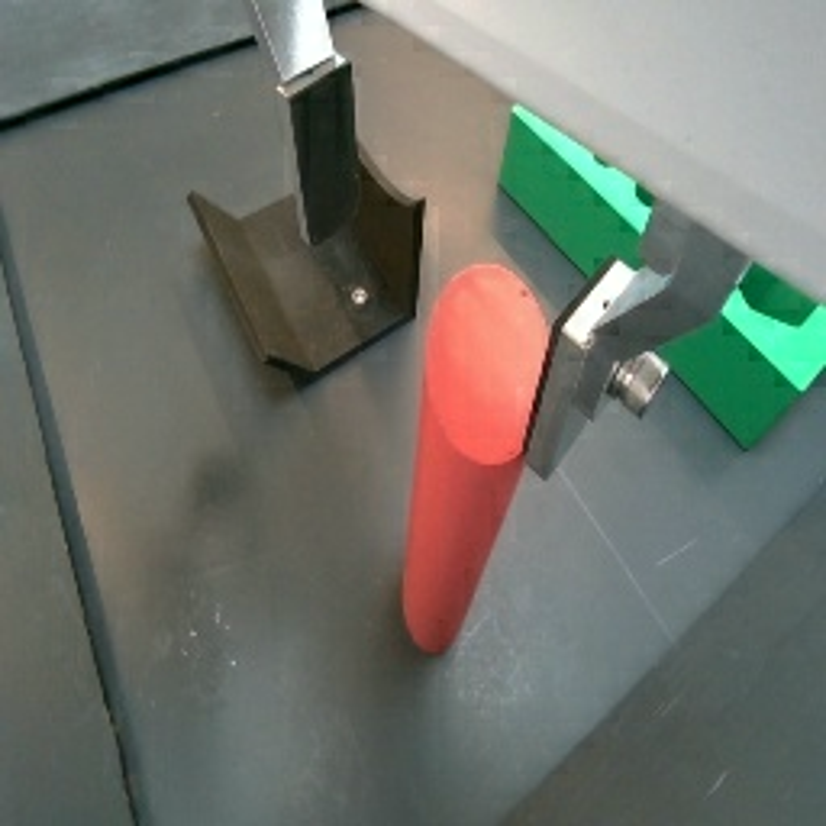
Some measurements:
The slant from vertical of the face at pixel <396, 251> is 1 degree.
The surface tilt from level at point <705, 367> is 89 degrees.
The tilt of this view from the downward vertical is 33 degrees.
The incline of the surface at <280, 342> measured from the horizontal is 50 degrees.
